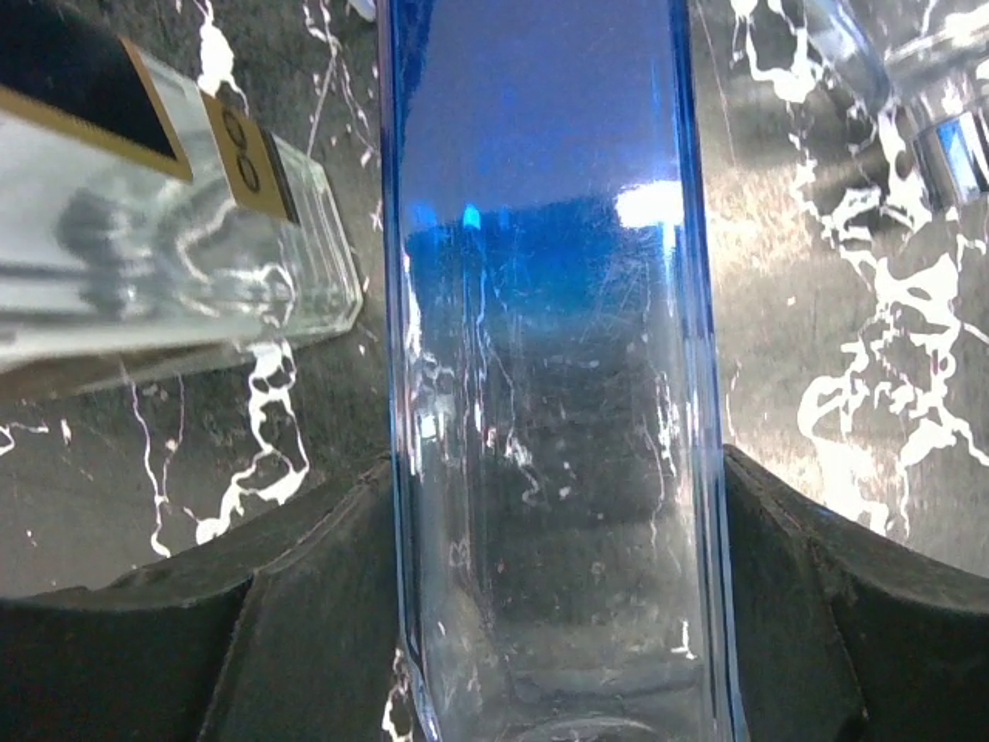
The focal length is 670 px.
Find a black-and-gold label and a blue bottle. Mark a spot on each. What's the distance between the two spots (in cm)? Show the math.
Black-and-gold label: at (34, 61), depth ≈ 9.5 cm
Blue bottle: at (566, 619), depth ≈ 11.5 cm
Offset across the image ≈ 11.6 cm
Depth offset = 11.5 - 9.5 = 2.0 cm
Total distance = sqrt(offset across the image^2 + depth offset^2) = sqrt(11.6^2 + 2.0^2) = 11.8 cm
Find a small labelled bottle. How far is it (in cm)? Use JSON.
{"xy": [142, 251], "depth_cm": 11.6}
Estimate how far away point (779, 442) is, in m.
0.227
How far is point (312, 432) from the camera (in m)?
0.228
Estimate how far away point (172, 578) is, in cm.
7.3
